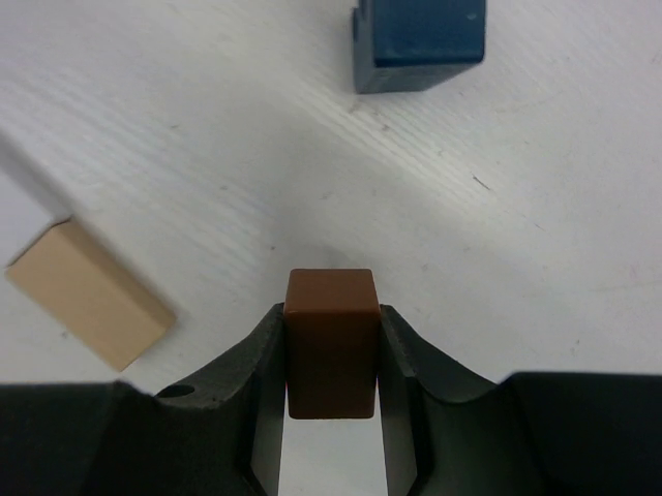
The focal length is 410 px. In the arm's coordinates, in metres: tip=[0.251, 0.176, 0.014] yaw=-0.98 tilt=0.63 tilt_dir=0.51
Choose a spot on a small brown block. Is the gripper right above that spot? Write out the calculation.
Small brown block: pixel (331, 310)
Spot straight below the gripper: (335, 303)
Offset right in the image ≈ -0.002 m
Offset up in the image ≈ 0.007 m
Image right, in the arm's axes = (cos(yaw), sin(yaw)) = (cos(-0.98), sin(-0.98)) = (0.557, -0.830)
Image up, in the arm's axes = (-sin(yaw), cos(yaw)) = (0.830, 0.557)
Move = offset right · image right + offset up · image up = -0.002 · (0.557, -0.830) + 0.007 · (0.830, 0.557) = (0.005, 0.006) m
Target = tip + move = (0.251, 0.176) + (0.005, 0.006) = (0.256, 0.182) m
Distance to move = √(0.005² + 0.006²) = 0.008 m
Lined up (within 0.02 m)? 0.008 < 0.02, so yes
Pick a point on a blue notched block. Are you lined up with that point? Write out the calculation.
Blue notched block: pixel (419, 36)
Spot straight below the gripper: (335, 303)
Offset right in the image ≈ 0.019 m
Offset up in the image ≈ 0.081 m
Image right, in the arm's axes = (cos(yaw), sin(yaw)) = (cos(-0.98), sin(-0.98)) = (0.557, -0.830)
Image up, in the arm's axes = (-sin(yaw), cos(yaw)) = (0.830, 0.557)
Move = offset right · image right + offset up · image up = 0.019 · (0.557, -0.830) + 0.081 · (0.830, 0.557) = (0.078, 0.029) m
Target = tip + move = (0.251, 0.176) + (0.078, 0.029) = (0.329, 0.205) m
Distance to move = √(0.078² + 0.029²) = 0.083 m
Lined up (within 0.02 m)? 0.083 ≥ 0.02, so no
